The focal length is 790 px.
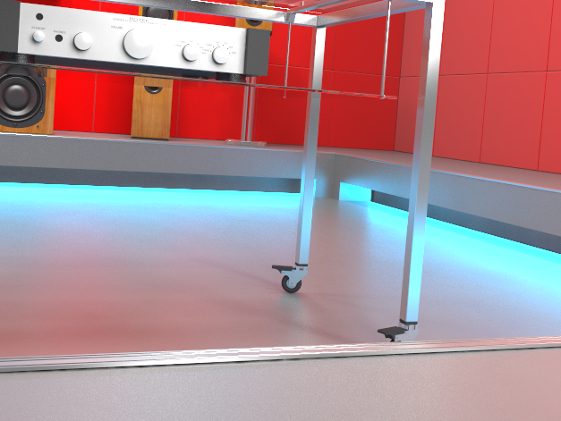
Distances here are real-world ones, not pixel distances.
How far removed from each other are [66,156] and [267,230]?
1351 mm

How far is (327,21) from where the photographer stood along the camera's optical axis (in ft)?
5.94

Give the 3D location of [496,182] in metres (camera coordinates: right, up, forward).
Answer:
(0.81, 0.10, 2.97)

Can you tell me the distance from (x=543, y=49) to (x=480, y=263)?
1786 mm

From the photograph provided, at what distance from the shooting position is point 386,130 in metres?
5.32

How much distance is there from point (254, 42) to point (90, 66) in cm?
35

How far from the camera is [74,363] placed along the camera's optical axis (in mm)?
548

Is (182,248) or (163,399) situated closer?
(163,399)

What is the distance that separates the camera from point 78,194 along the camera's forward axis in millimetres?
3676

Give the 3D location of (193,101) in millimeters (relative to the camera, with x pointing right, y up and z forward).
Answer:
(-531, 668, 4827)

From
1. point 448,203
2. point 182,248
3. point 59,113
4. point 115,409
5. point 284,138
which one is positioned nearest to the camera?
point 115,409

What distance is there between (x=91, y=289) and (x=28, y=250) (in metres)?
0.49

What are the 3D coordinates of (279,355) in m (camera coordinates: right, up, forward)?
(0.00, -0.11, 0.60)

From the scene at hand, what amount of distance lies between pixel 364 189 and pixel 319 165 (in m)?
0.28

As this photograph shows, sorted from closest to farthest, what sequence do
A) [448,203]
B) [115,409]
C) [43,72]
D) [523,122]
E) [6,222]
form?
[115,409], [43,72], [6,222], [448,203], [523,122]

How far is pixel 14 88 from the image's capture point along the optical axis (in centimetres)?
388

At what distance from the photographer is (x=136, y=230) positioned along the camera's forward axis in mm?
2758

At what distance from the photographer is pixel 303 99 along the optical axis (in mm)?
5077

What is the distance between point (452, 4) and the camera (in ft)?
15.5

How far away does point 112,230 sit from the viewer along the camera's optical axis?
272cm

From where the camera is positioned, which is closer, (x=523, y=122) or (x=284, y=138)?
(x=523, y=122)

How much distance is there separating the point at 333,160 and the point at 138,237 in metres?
1.92

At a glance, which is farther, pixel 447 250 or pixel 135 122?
pixel 135 122
